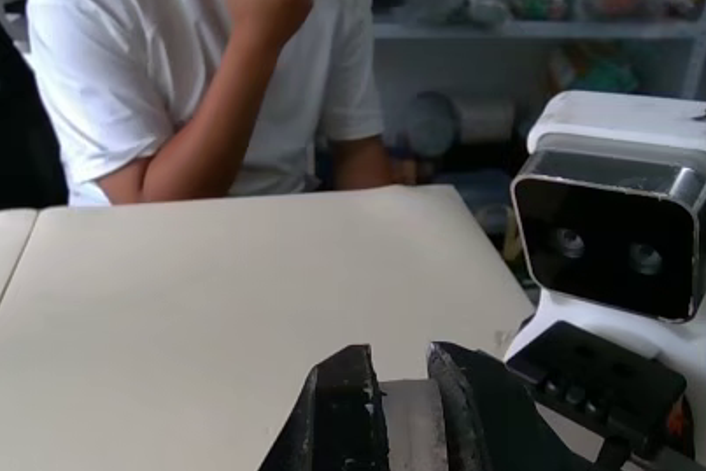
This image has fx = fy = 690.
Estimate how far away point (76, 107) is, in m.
0.792
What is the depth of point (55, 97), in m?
0.800
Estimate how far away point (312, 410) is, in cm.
8.0
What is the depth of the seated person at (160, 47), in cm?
89.1
